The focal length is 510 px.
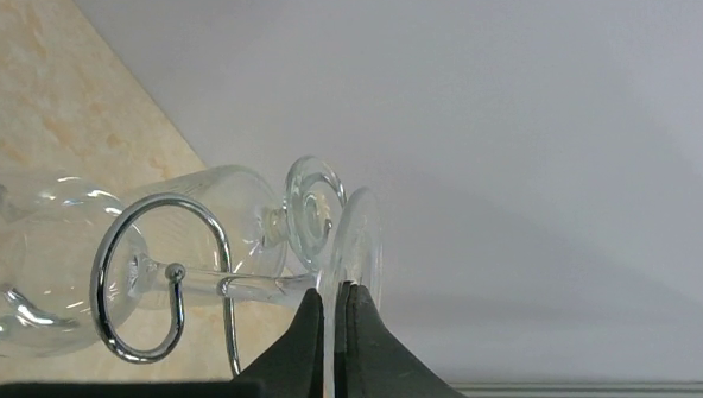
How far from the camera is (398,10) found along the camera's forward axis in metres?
0.51

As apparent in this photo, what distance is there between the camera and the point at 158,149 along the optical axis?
2.069 ft

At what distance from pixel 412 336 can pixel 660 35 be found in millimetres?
705

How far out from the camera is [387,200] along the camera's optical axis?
0.72 meters

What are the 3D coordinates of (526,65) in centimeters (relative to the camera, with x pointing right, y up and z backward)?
(17.8, 13.5, -53.4)

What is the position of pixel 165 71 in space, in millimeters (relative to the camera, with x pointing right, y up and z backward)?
(-218, 148, -604)

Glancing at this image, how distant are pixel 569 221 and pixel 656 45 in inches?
10.59

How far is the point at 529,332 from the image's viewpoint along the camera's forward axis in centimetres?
93.9

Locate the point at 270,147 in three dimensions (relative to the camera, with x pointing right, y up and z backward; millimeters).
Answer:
(-107, 66, -674)

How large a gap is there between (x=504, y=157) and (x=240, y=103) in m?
0.33

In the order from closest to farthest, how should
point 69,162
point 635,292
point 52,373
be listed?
point 52,373
point 69,162
point 635,292

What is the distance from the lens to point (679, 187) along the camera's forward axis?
621 mm

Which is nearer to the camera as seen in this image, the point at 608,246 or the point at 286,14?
the point at 286,14

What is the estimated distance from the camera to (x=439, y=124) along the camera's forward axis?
23.94 inches

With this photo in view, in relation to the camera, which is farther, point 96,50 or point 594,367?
point 594,367

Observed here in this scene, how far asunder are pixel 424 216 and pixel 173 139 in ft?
1.17

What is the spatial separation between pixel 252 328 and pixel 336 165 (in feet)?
0.91

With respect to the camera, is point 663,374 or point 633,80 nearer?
point 633,80

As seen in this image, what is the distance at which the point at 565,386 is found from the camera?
107.8 centimetres

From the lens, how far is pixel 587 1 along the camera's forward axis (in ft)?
1.56

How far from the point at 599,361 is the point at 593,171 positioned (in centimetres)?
53.9

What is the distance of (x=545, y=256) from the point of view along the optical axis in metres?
0.76

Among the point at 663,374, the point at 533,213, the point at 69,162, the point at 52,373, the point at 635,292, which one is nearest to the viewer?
the point at 52,373
